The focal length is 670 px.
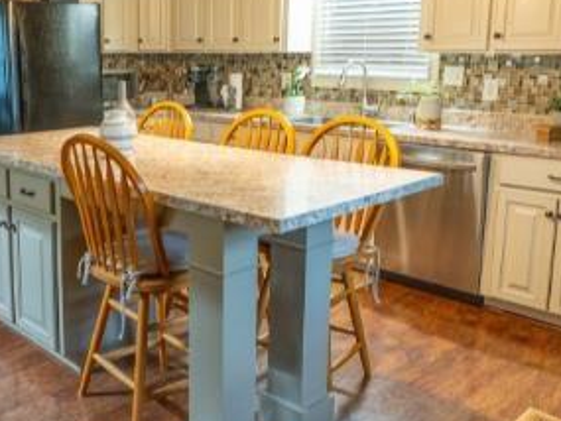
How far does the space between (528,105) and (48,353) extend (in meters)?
2.82

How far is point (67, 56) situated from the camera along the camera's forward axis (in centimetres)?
430

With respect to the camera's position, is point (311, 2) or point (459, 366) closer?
point (459, 366)

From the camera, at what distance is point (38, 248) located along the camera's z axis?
2647mm

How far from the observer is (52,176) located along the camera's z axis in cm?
237

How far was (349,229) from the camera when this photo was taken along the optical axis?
2.63 meters

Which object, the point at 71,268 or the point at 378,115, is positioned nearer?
the point at 71,268

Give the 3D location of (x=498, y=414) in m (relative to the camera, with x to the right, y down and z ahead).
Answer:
(0.77, 0.72, 2.59)

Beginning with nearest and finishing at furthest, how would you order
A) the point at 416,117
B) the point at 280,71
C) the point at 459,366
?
the point at 459,366, the point at 416,117, the point at 280,71

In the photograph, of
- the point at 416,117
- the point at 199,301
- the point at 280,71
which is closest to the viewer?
the point at 199,301

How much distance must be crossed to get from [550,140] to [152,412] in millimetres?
2369

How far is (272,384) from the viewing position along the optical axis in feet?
7.74

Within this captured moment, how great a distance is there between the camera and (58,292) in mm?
2617

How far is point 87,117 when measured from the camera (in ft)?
14.8

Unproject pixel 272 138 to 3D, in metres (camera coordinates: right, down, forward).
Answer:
(-0.04, -0.34, 3.17)

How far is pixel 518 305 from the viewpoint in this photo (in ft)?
11.5

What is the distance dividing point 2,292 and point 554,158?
257 cm

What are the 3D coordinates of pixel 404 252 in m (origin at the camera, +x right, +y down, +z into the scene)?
(0.66, 0.22, 3.83)

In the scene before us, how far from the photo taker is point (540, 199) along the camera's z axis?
329 cm

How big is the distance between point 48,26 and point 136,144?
5.78 feet

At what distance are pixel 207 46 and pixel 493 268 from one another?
8.79 feet

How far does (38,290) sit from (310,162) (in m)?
1.23

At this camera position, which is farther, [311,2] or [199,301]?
[311,2]
